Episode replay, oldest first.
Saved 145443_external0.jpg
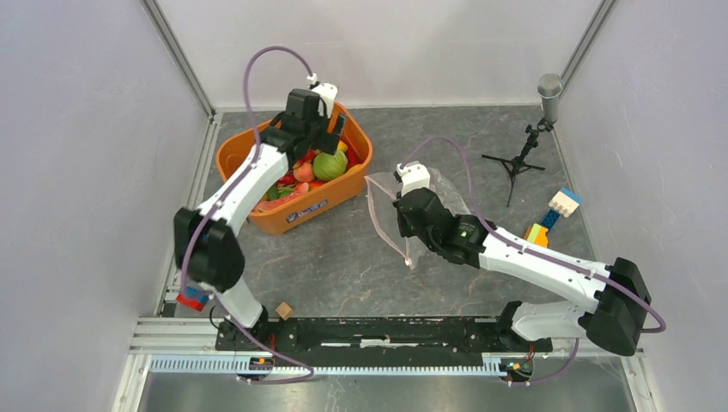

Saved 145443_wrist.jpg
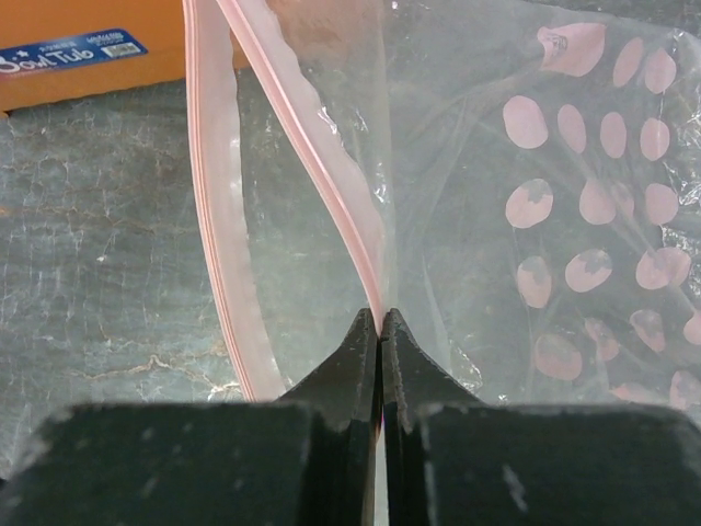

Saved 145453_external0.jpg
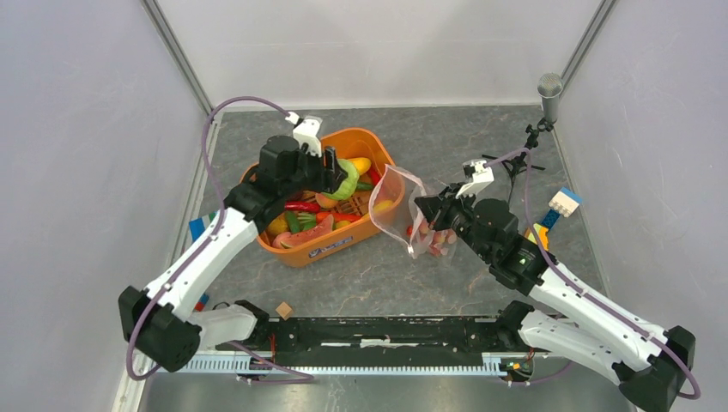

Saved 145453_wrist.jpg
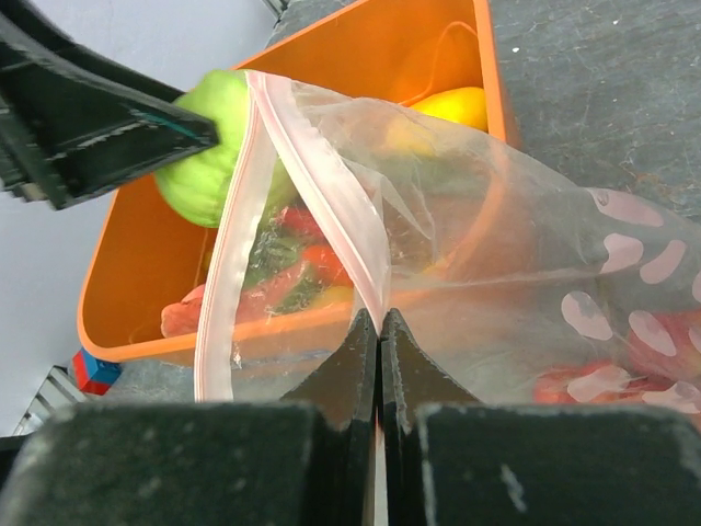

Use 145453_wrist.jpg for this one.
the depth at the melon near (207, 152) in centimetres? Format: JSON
{"result_cm": 26.1}
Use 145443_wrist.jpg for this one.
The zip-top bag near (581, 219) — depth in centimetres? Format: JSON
{"result_cm": 30.1}
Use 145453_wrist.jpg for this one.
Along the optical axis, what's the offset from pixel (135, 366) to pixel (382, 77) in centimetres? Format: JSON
{"result_cm": -19.0}
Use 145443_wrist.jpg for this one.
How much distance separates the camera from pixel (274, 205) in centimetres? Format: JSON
{"result_cm": 33.0}
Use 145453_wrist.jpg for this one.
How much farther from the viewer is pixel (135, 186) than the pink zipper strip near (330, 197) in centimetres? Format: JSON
{"result_cm": 37.5}
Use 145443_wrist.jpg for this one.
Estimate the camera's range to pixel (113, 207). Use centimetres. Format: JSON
{"result_cm": 34.5}
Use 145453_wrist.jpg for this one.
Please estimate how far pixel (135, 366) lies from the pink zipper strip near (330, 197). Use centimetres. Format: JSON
{"result_cm": 58.7}
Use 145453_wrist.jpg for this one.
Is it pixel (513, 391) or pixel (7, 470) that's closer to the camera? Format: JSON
{"result": "pixel (513, 391)"}
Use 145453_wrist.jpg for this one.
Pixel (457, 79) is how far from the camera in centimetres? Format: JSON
{"result_cm": 42.6}
